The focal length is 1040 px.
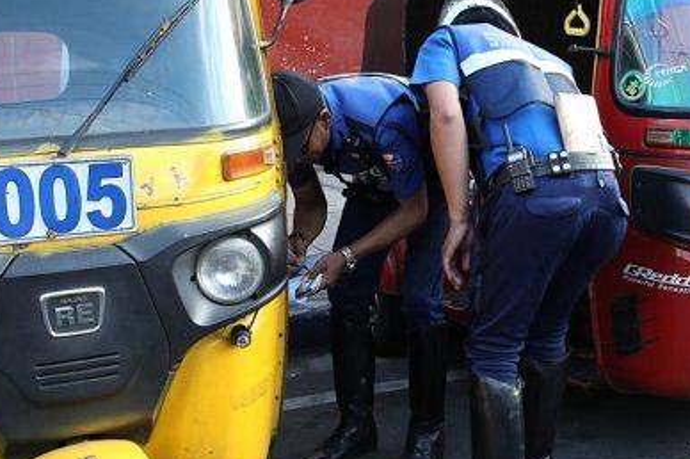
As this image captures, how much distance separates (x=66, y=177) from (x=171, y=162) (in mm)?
264

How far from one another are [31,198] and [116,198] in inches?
7.8

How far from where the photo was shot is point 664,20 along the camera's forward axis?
3.92 meters

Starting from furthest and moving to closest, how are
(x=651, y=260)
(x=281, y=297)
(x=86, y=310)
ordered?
(x=651, y=260) > (x=281, y=297) > (x=86, y=310)

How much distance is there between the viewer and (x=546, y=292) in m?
3.40

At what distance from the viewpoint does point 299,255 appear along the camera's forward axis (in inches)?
154

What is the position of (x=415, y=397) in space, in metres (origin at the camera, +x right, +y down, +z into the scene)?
(0.27, 0.64, 4.01)

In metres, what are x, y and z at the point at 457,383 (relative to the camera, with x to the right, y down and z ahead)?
(0.56, 0.76, 5.12)

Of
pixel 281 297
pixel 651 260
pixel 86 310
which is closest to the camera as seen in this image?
pixel 86 310

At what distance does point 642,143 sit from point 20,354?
2.35m

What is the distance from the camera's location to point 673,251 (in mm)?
3732

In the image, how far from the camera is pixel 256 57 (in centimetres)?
321

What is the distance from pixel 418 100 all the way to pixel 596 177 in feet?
2.21

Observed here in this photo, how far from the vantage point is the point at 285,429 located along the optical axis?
14.9 feet

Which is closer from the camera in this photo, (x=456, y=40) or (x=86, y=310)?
(x=86, y=310)

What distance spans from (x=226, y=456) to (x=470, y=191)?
112 centimetres

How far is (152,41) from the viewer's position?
9.70 feet

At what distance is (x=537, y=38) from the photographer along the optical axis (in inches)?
233

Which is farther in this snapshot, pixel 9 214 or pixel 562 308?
pixel 562 308

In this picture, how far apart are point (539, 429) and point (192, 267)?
57.2 inches

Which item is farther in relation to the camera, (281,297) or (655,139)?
(655,139)

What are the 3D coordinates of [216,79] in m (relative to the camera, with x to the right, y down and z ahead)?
(-0.36, -0.43, 3.02)

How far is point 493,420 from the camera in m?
3.26
